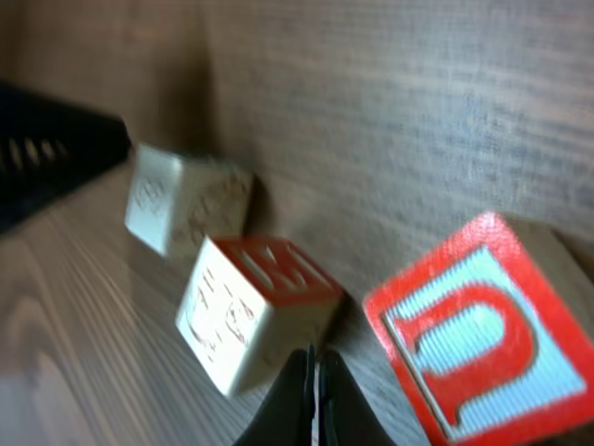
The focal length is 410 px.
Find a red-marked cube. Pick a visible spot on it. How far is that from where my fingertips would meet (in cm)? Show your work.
Where the fingertips would meet: pixel (314, 368), depth ≈ 9.5 cm
Red-marked cube: pixel (262, 299), depth ≈ 9.4 cm
Forward = object depth - fingertip depth = 9.4 - 9.5 = -0.1 cm
Right of the fingertips ≈ -1.2 cm
Down from the fingertips ≈ -1.6 cm
Total distance = √(forward² + right² + down²) = √((-0.1)² + (-1.2)² + (-1.6)²) = 2.0 cm
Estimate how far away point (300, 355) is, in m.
0.086
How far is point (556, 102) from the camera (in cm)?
8.2
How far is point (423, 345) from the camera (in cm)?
6.6
